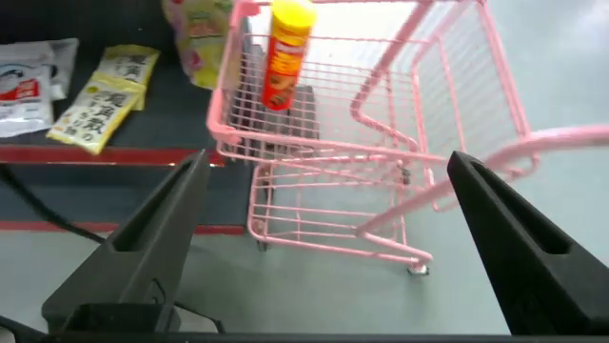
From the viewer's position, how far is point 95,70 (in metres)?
0.76

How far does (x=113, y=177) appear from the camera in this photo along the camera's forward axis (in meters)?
1.11

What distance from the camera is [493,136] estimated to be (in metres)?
1.45

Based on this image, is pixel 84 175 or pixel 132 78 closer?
pixel 132 78

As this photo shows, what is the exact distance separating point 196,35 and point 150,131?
9.44 inches

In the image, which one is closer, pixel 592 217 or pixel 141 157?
pixel 141 157

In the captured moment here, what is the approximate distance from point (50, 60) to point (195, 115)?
35.8cm

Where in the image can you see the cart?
(314, 143)

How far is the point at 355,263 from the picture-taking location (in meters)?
1.17

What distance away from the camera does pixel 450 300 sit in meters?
1.14

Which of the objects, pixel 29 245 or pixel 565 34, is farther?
pixel 565 34

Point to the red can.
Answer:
[284,57]

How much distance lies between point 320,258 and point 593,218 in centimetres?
119.0

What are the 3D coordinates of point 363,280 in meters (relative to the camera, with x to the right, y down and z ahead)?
(0.225, 0.392, 1.148)

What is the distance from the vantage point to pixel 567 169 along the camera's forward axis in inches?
55.84

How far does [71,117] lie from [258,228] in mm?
600

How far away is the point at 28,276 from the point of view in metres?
1.07

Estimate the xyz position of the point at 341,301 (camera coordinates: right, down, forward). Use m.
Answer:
(0.140, 0.453, 1.110)

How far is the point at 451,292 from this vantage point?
115.5 centimetres
